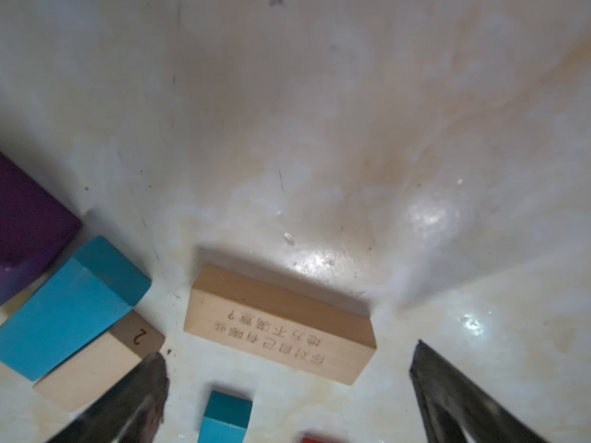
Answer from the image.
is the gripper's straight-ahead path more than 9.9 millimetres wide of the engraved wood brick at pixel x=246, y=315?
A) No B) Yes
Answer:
B) Yes
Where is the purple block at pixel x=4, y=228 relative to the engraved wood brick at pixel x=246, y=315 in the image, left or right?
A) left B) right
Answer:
A) left
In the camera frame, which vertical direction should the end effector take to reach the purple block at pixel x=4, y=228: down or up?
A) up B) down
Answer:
A) up
